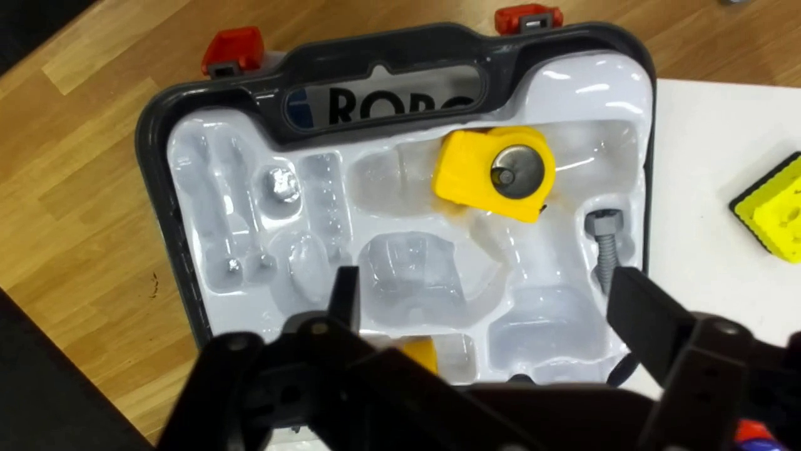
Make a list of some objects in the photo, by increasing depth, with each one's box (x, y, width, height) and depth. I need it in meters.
- red and blue object: [202, 26, 62, 49]; 0.259 m
- gray plastic bolt: [584, 209, 39, 86]; 0.259 m
- yellow plastic object: [432, 127, 124, 95]; 0.261 m
- black tool case: [136, 23, 520, 361]; 0.271 m

